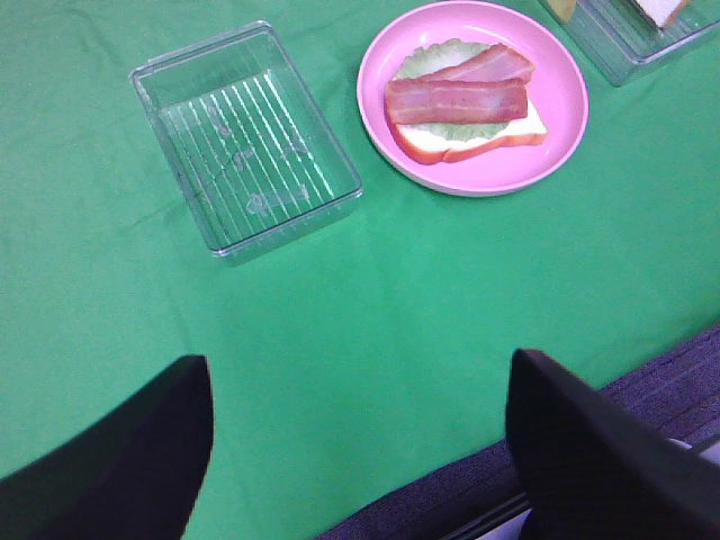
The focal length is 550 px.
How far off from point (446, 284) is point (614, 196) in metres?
0.181

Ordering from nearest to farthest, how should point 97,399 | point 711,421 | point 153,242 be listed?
point 97,399
point 153,242
point 711,421

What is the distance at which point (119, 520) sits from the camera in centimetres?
7.6

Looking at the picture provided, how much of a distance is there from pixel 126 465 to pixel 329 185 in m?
0.429

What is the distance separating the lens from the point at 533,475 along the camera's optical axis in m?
0.107

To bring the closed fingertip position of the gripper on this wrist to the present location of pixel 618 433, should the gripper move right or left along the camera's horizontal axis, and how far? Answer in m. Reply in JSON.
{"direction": "right", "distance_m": 0.039}

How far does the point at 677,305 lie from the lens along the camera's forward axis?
1.564ft

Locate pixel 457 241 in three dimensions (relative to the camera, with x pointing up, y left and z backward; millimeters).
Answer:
(3, -87, -486)

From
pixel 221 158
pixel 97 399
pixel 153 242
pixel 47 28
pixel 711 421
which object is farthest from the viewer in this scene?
pixel 711 421

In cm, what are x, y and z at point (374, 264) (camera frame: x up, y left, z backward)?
(-1.7, -1.4, -47.4)

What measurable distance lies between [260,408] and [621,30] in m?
0.514

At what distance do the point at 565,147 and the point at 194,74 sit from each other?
34.1cm

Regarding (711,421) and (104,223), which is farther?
(711,421)

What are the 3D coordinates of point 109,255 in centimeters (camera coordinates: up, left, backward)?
(-0.9, 20.7, -46.6)

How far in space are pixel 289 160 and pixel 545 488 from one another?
0.434 m

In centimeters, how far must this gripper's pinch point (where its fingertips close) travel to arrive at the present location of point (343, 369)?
32.7

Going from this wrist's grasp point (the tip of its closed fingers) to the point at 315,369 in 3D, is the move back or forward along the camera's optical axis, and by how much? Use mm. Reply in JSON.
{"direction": "forward", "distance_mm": 319}

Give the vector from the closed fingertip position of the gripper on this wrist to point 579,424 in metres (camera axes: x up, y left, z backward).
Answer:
(0.004, -0.035, 0.033)

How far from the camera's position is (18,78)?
526 mm

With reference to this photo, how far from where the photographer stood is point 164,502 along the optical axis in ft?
0.308

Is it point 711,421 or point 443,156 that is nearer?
point 443,156

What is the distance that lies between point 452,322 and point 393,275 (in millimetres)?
63

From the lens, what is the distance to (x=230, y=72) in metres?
0.524

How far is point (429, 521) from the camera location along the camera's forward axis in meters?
1.009

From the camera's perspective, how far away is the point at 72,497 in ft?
0.223

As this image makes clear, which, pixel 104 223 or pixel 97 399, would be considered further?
pixel 104 223

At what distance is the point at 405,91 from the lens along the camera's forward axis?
49.8 cm
